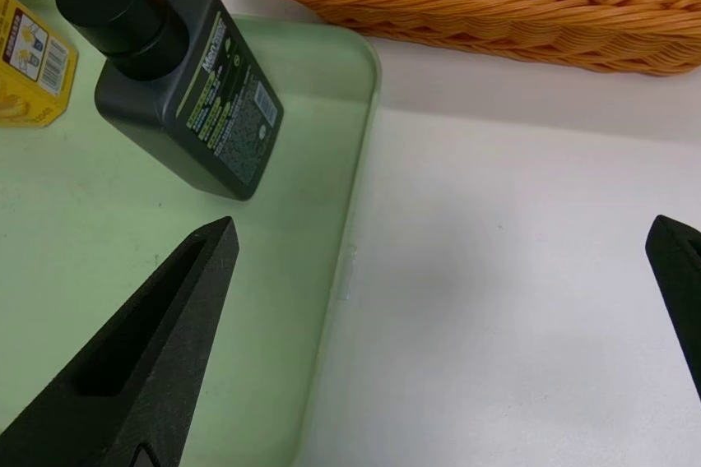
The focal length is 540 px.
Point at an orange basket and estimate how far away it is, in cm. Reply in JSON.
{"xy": [651, 16], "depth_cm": 22.1}
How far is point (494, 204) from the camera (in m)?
0.298
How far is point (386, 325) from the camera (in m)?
0.286
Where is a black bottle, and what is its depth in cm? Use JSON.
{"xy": [183, 94], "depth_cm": 21.4}
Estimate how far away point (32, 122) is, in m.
0.320
